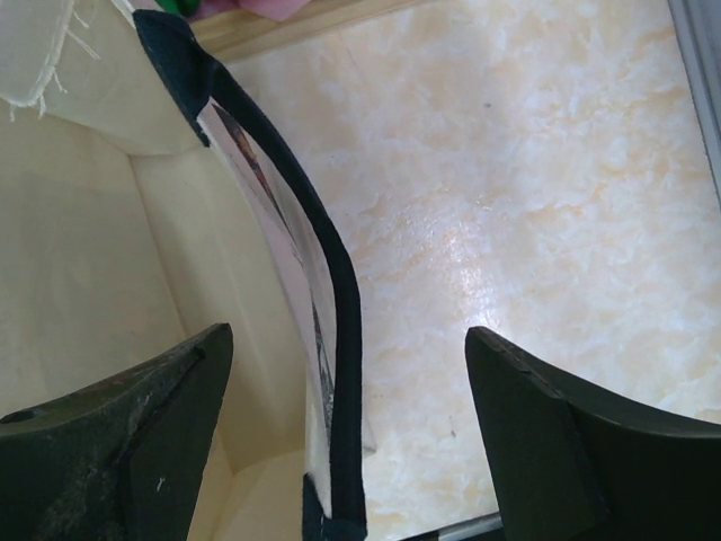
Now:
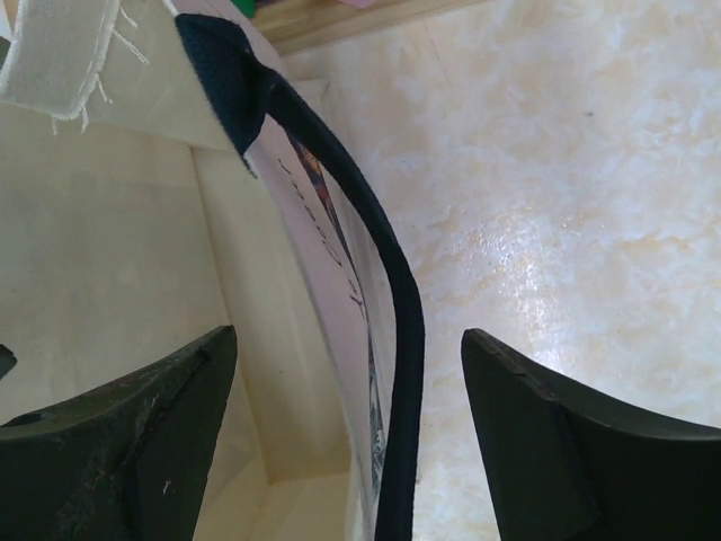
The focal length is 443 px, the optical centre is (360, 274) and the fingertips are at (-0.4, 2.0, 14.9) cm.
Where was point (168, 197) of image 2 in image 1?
[112, 202]
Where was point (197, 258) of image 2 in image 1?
[144, 258]
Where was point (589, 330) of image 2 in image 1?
[509, 293]
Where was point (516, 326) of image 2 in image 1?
[447, 295]
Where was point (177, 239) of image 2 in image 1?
[123, 239]
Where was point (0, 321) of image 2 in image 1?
out of view
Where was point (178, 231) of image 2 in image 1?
[123, 232]
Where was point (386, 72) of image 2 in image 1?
[310, 78]
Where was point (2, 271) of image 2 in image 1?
out of view
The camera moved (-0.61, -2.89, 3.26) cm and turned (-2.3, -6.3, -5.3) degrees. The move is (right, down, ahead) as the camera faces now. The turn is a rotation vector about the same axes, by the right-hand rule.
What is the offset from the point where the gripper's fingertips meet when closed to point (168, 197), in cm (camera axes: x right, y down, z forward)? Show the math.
Same point in image 1: (112, 202)
Lens distortion: small
Corrected for the turn = (112, 202) rotated by (2.3, 6.3, 5.3) degrees = (179, 168)
Parallax in y = 168 - 197 = -29 px
Pixels from centre = 168 - 274 = -106 px
Depth = (focal length * move down - pixels from centre * move ahead) / parallax = (443 * (-2.89) - (-106) * 3.26) / (-29) = (-1280.27 - (-345.56)) / (-29) = -934.71 / (-29) = 32.2 cm
Right of the camera = (x - centre x) * depth / focal length = (168 - 360) * 32.2 / 443 = -14.0 cm
Down from the camera = (y - centre y) * depth / focal length = (197 - 274) * 32.2 / 443 = -5.6 cm
Offset = (right, down, depth) - fingertips = (-14.0, -5.6, 32.2) - (-0.4, 2.0, 14.9) = (-13.6, -7.6, 17.3) cm
Would closing now pinch that exact spot? no
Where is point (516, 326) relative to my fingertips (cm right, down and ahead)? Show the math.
Same point in image 1: (447, 295)
Lens distortion: small
Corrected for the turn = (447, 295) rotated by (2.3, 6.3, 5.3) degrees = (497, 288)
Parallax in y = 288 - 326 = -38 px
Pixels from centre = 288 - 274 = 14 px
Depth = (focal length * move down - pixels from centre * move ahead) / parallax = (443 * (-2.89) - 14 * 3.26) / (-38) = (-1280.27 - 45.64) / (-38) = -1325.91 / (-38) = 34.9 cm
Right of the camera = (x - centre x) * depth / focal length = (516 - 360) * 34.9 / 443 = 12.3 cm
Down from the camera = (y - centre y) * depth / focal length = (326 - 274) * 34.9 / 443 = 4.1 cm
Offset = (right, down, depth) - fingertips = (12.3, 4.1, 34.9) - (-0.4, 2.0, 14.9) = (12.7, 2.1, 20.0) cm
Would closing now pinch that exact spot? no
